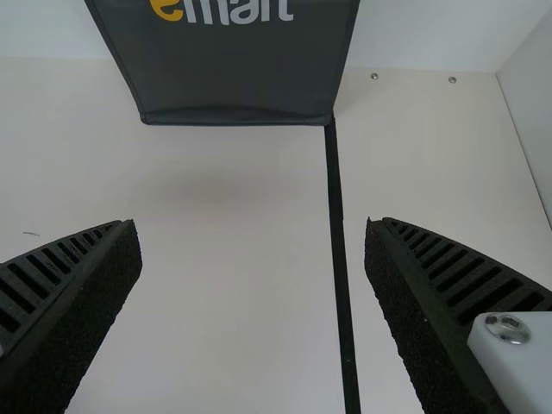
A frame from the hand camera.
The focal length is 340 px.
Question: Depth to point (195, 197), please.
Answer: Close to 18.7in.

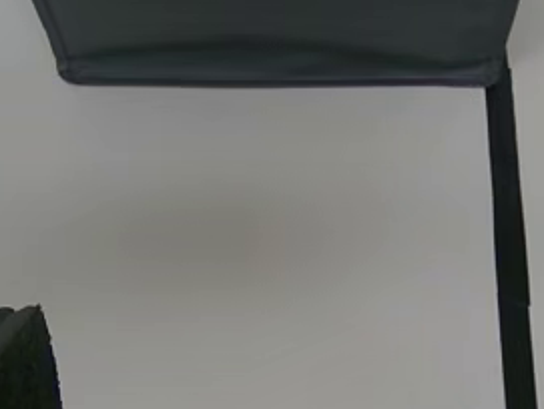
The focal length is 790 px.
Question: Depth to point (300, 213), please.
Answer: Close to 19.4in.

